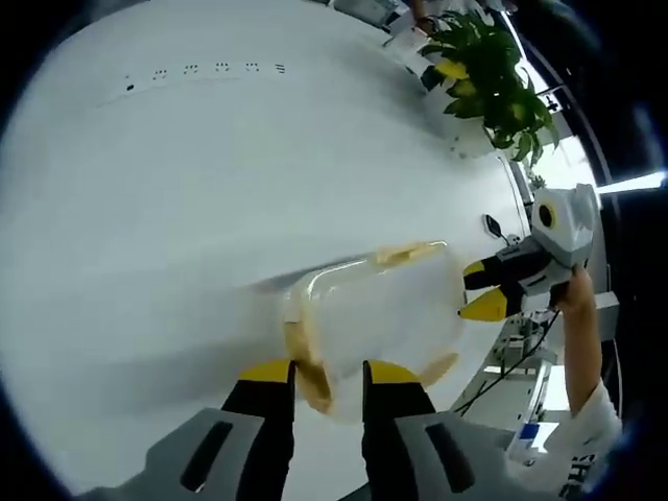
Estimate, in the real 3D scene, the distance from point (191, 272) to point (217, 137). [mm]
131 mm
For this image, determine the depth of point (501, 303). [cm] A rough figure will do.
15 cm
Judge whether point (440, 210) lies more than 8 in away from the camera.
Yep
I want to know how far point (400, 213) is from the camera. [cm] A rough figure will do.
28 cm
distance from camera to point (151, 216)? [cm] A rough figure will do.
13 cm
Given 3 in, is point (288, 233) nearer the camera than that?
Nope
